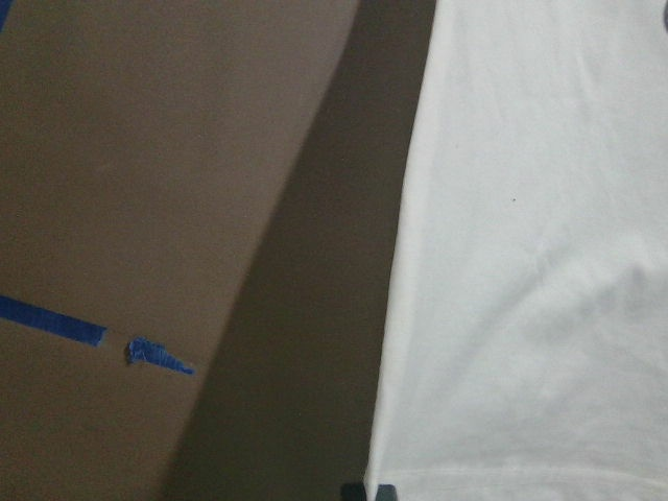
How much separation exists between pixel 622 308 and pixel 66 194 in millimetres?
291

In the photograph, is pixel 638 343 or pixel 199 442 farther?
pixel 638 343

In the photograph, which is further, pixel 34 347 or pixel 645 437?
pixel 645 437

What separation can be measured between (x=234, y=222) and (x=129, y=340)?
75mm

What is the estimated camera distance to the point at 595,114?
26.1cm

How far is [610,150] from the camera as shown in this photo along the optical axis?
0.860 ft

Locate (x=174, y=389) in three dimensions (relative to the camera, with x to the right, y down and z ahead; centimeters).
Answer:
(-7.7, 6.6, 23.5)

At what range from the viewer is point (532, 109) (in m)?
0.26

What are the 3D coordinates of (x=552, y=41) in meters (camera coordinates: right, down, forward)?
(0.116, -0.113, 0.257)

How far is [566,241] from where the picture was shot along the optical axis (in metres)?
0.26

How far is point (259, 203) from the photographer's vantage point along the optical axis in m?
0.24

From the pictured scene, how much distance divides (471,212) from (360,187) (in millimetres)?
61

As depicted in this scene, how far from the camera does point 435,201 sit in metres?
0.25

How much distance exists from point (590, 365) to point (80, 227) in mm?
272

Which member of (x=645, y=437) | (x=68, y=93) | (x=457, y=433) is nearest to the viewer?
(x=68, y=93)

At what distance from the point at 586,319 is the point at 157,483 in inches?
9.34

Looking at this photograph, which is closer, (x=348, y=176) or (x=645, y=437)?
(x=348, y=176)

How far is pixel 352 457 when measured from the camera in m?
0.25

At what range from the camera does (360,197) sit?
24.6 centimetres

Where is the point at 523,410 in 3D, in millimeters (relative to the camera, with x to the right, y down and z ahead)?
(102, 85, 262)

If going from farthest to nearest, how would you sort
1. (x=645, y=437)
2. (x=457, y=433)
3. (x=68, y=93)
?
(x=645, y=437) > (x=457, y=433) > (x=68, y=93)

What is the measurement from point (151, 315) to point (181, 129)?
3.53 inches

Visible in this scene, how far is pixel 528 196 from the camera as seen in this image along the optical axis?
258 mm
